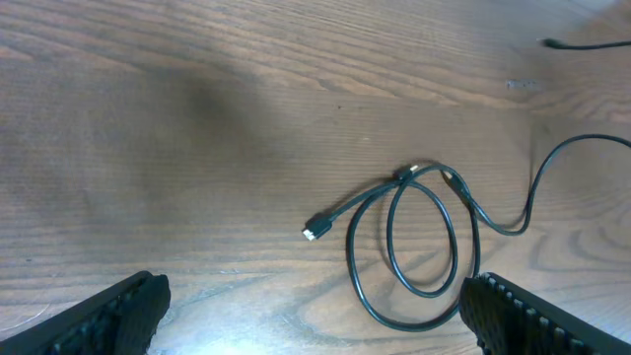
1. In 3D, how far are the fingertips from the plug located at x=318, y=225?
7.9 inches.
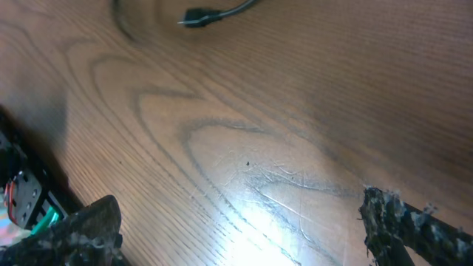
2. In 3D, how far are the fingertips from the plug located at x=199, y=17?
9.6 inches.
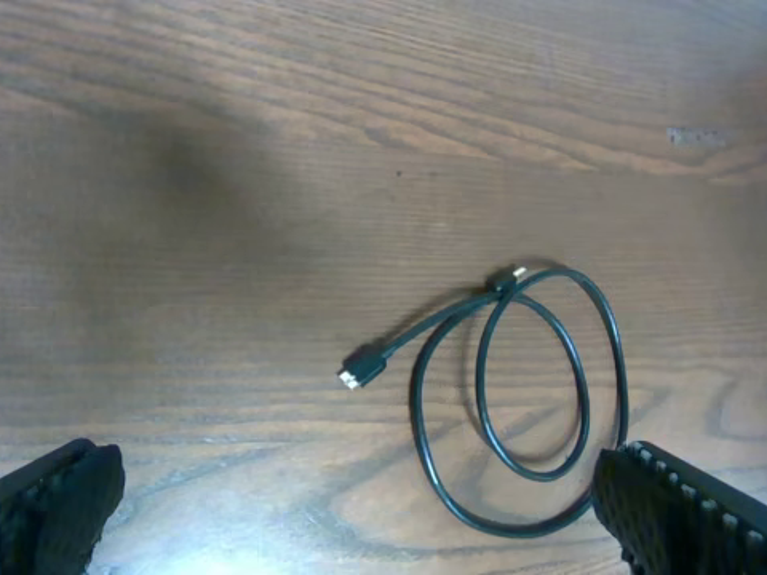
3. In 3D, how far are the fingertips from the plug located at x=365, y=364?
7.9 inches.
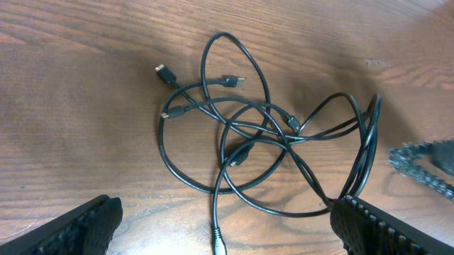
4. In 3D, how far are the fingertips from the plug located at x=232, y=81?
9.7 inches.
